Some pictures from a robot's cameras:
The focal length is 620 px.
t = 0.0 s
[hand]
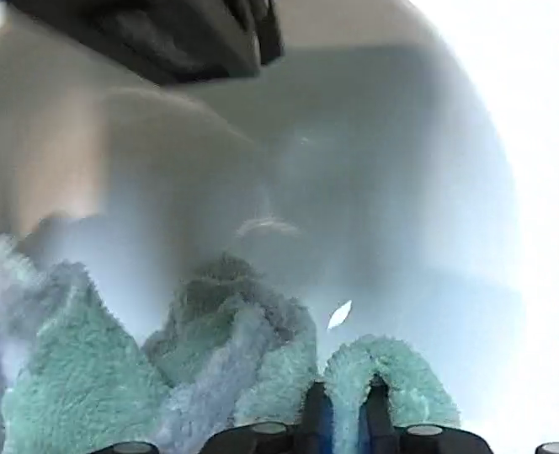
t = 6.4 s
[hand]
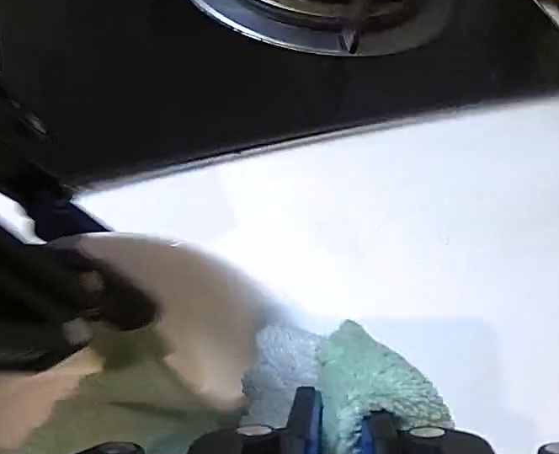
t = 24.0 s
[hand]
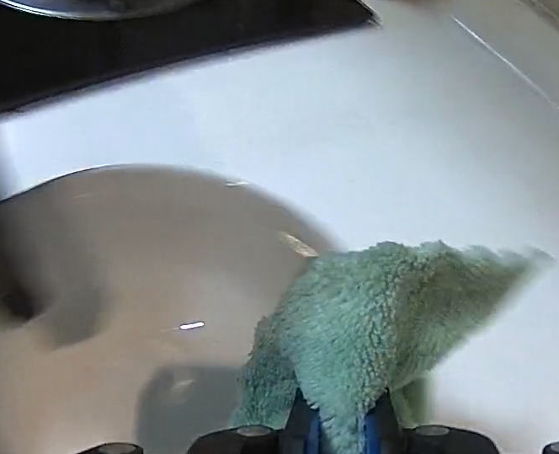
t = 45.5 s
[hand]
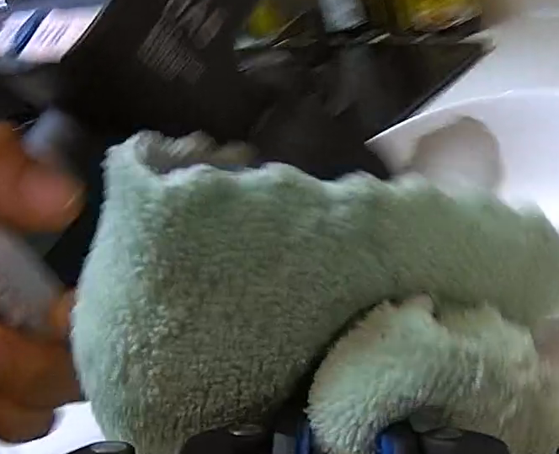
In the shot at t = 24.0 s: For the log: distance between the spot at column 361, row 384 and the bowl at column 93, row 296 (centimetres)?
17.4 centimetres.
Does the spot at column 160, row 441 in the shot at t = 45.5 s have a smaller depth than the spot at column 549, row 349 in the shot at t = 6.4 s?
Yes.
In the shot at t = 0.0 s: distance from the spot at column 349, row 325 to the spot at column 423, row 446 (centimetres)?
13.4 centimetres.
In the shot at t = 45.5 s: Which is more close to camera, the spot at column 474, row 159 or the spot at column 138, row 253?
The spot at column 138, row 253.
